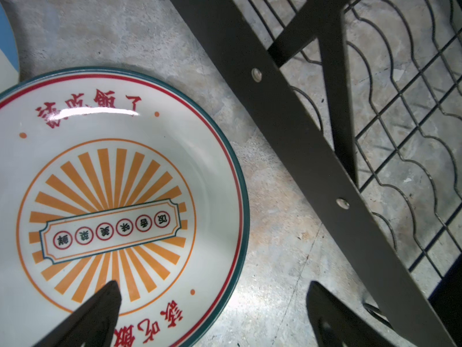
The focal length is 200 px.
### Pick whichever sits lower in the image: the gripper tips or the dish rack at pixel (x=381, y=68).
the gripper tips

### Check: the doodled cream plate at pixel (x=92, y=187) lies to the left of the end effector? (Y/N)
Y

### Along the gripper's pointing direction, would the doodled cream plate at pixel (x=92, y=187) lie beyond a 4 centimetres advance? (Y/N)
Y

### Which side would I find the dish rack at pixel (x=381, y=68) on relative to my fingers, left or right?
right

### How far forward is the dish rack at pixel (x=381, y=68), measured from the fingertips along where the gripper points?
6.6 inches

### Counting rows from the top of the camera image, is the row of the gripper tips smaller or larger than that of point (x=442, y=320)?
smaller

